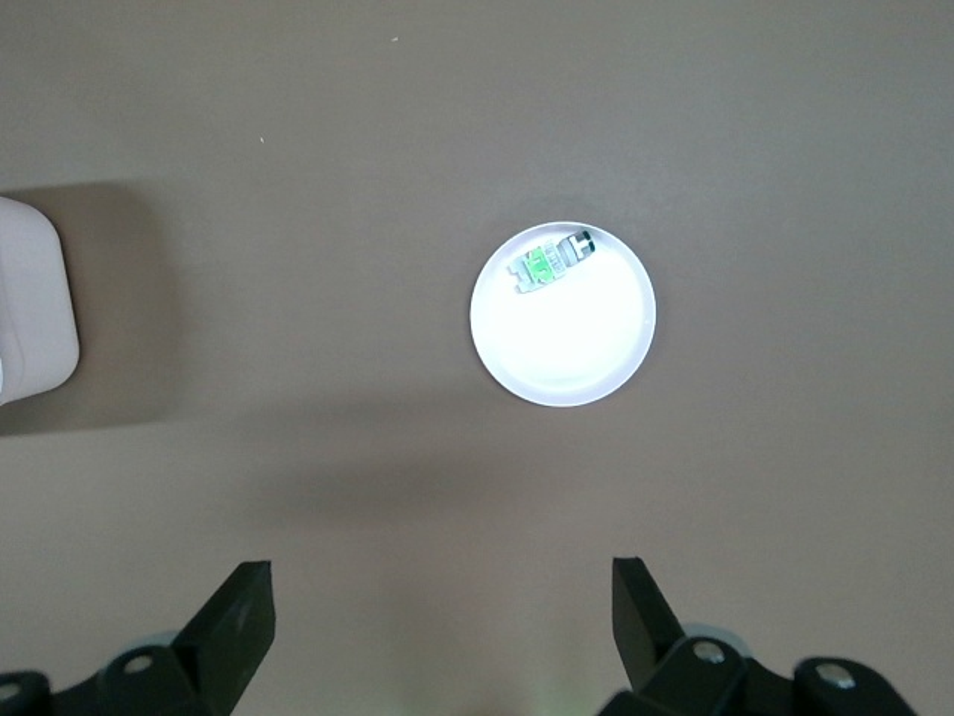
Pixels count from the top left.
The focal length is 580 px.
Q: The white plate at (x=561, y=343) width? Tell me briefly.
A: In reality, the white plate at (x=561, y=343) is 0.184m wide.
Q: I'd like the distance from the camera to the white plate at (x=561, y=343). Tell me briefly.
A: The estimated depth of the white plate at (x=561, y=343) from the camera is 0.594m.
